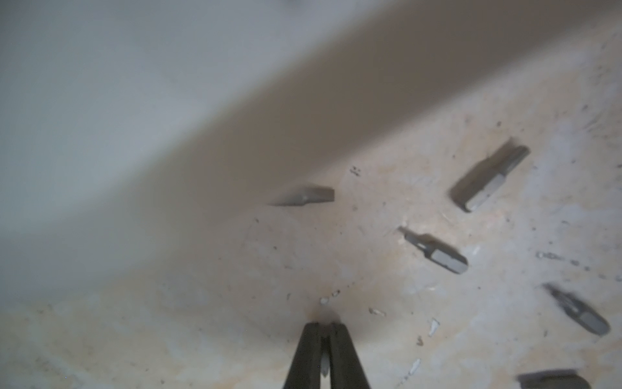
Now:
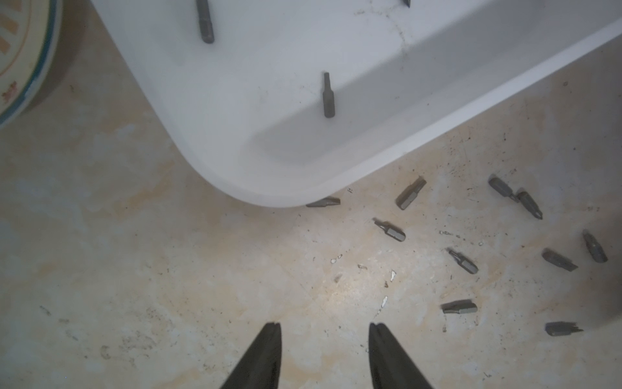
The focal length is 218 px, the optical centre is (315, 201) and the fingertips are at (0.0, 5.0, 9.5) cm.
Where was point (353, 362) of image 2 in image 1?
out of view
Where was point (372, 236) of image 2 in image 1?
[399, 261]
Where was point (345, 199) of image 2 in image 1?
[345, 189]
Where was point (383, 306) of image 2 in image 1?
[412, 373]
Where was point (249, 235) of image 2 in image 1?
[167, 255]
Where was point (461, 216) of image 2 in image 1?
[590, 223]
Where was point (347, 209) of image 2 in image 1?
[349, 210]
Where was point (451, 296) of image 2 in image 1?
[540, 363]
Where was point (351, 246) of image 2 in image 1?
[357, 277]
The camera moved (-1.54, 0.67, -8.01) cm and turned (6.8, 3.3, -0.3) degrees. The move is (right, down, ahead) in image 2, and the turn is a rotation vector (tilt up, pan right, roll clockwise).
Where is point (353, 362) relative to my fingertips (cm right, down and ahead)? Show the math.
Match in image 1: out of view, so can't triangulate
Estimated depth: about 17.9 cm
Right of the camera: about 3.1 cm
Down from the camera: about 12.4 cm
Offset = (right, down, depth) - fingertips = (3.1, 12.4, 17.9) - (0.0, 5.0, 9.5) = (3.1, 7.4, 8.4) cm
Between the fingers? no
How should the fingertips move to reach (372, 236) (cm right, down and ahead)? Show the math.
Match in image 1: (399, 261)
Lens distortion: small
Corrected for the turn = (399, 261) rotated by (-6.8, -3.3, 0.3) degrees = (388, 289)
Disparity in y = 289 - 236 = 53 px
Pixels from centre = 289 - 201 = 88 px
Depth = (focal length * move down - pixels from centre * move ahead) / disparity = (218 * 0.67 - 88 * (-8.01)) / 53 = (146.06 - (-704.88)) / 53 = 850.94 / 53 = 16.1 cm
Right of the camera = (x - centre x) * depth / focal length = (372 - 315) * 16.1 / 218 = 4.2 cm
Down from the camera = (y - centre y) * depth / focal length = (236 - 201) * 16.1 / 218 = 2.6 cm
Offset = (right, down, depth) - fingertips = (4.2, 2.6, 16.1) - (0.0, 5.0, 9.5) = (4.2, -2.4, 6.6) cm
Between the fingers? no
